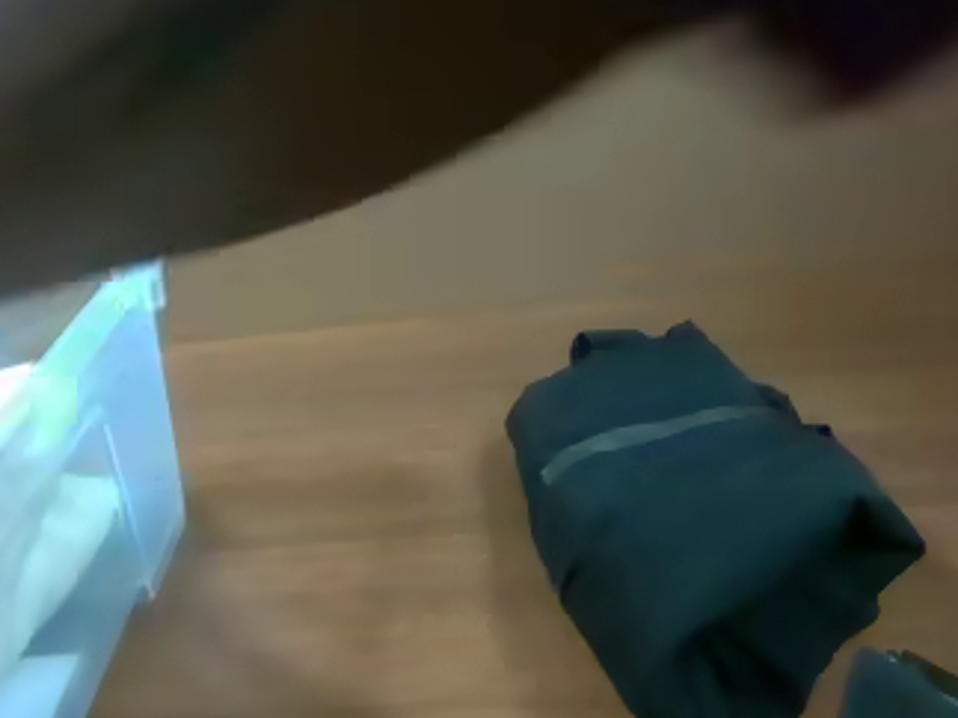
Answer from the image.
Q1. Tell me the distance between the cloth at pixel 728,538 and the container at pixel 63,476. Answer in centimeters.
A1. 21.8 centimeters

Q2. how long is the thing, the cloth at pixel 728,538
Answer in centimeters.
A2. 15.5 centimeters

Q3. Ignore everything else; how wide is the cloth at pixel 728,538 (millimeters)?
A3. 105 millimeters

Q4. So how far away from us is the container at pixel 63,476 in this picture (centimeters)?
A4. 32.8 centimeters

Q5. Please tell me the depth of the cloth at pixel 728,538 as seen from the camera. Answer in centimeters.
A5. 29.1 centimeters

